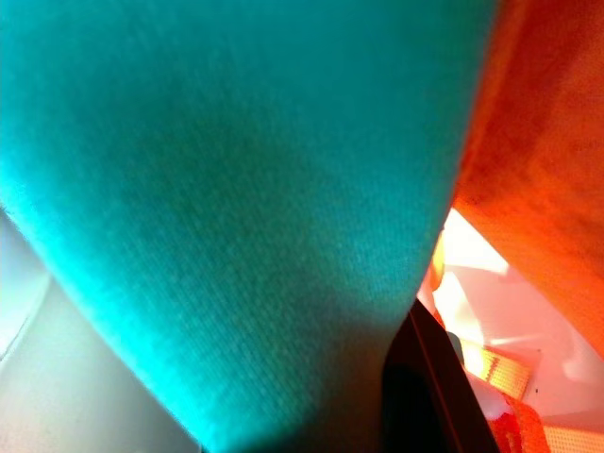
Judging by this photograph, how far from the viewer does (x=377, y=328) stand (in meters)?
0.062

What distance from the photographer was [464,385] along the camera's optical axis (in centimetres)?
6.2

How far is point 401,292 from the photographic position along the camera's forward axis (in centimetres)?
6.3

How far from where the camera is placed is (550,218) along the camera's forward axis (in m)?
0.083

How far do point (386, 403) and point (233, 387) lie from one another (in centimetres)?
2.8

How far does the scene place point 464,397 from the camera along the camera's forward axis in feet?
0.199

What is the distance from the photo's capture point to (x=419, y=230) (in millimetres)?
61

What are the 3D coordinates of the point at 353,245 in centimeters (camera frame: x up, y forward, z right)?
(-0.3, 5.6, 0.9)

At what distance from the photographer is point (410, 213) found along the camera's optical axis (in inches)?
2.33

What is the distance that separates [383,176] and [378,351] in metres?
0.030

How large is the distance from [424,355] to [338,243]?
2.6 cm

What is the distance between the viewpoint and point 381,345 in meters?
0.063

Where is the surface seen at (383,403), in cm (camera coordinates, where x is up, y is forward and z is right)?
(-3.1, 6.4, 1.5)

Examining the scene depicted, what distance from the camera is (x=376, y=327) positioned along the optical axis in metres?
0.062

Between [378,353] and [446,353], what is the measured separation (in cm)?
1.3

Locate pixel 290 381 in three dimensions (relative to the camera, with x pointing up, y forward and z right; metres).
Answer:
(-0.023, 0.055, -0.001)

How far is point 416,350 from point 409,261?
0.052ft
